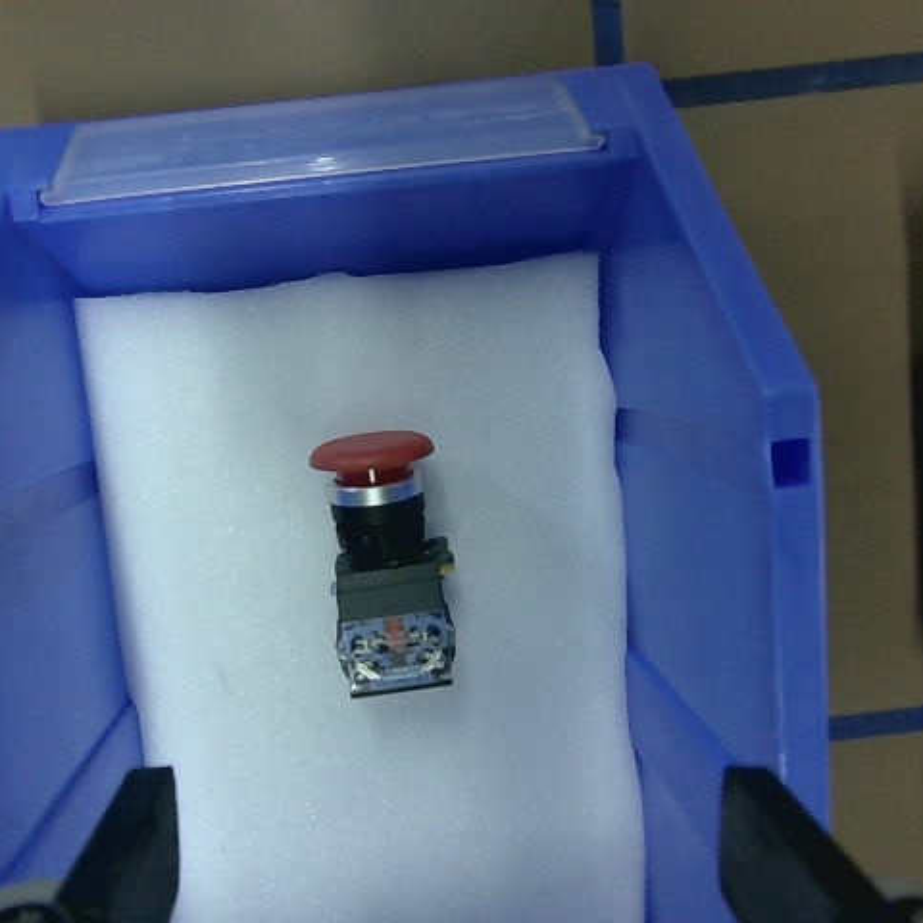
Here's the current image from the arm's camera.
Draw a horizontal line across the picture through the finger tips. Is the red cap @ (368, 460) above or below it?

Above.

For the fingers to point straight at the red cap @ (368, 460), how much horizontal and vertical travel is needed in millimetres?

left 19 / up 47

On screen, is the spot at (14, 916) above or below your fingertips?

Below.

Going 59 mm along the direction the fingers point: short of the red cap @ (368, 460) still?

Yes.

